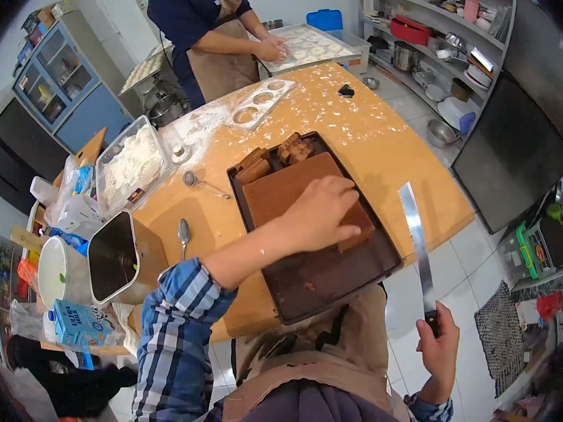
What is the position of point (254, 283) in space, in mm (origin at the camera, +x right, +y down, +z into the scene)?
(-50, 133, 382)

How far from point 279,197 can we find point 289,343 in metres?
0.340

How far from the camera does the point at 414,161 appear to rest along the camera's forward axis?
44.0 centimetres

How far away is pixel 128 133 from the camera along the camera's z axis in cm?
64.9

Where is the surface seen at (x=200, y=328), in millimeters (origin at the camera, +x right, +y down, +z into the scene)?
(-112, 159, 249)

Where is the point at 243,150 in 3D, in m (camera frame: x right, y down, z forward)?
(-0.101, -0.160, 0.549)

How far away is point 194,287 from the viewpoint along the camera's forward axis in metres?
0.250

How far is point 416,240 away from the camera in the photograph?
25.4cm

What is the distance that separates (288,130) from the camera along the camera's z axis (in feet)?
1.796

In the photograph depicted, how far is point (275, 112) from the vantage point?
589 mm

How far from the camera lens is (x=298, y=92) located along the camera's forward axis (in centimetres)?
61.8

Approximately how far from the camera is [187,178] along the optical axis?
1.720 ft

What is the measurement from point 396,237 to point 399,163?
7.21 inches

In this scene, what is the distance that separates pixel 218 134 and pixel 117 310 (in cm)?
57.5

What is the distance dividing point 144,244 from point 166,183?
0.755 feet

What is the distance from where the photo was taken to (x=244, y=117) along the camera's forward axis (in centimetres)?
61.1
